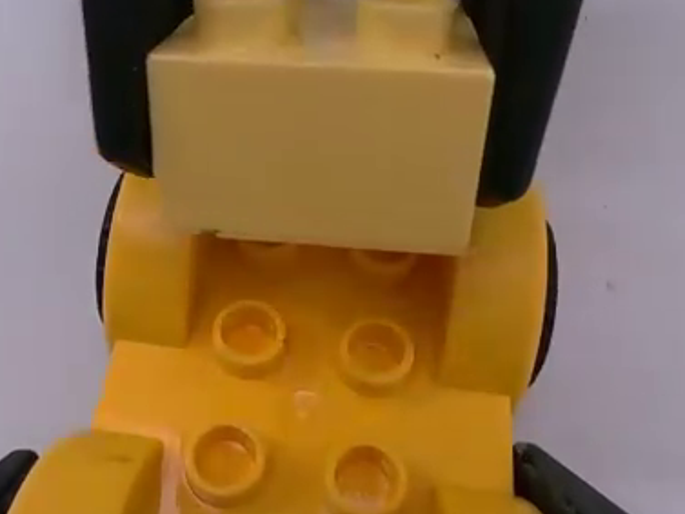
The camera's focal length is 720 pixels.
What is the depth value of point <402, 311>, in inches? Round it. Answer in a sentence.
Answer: In this image, the depth of point <402, 311> is roughly 4 inches.
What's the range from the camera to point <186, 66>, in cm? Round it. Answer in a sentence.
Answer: Seen from the camera, point <186, 66> lies at a depth of 7 centimeters.
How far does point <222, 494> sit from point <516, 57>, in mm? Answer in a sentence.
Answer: A string stretched from point <516, 57> to point <222, 494> would measure 57 millimeters.
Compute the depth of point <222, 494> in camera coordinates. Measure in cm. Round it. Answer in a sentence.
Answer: The camera sees point <222, 494> at a depth of 8 centimeters.
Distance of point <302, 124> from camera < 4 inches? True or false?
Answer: True
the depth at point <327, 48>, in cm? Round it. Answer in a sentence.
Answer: The camera sees point <327, 48> at a depth of 7 centimeters.
